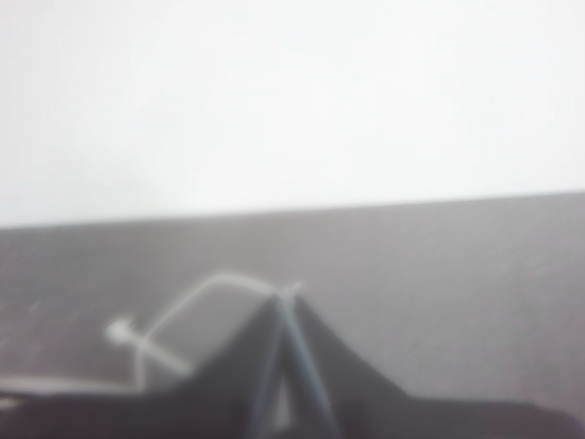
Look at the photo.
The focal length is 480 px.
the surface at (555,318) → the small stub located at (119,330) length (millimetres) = 609
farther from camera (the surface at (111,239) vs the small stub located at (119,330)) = surface at (111,239)
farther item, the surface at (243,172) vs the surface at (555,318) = surface at (243,172)
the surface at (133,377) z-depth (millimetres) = 664
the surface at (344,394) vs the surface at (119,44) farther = surface at (119,44)
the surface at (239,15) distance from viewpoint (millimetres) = 647
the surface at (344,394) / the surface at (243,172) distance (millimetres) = 761
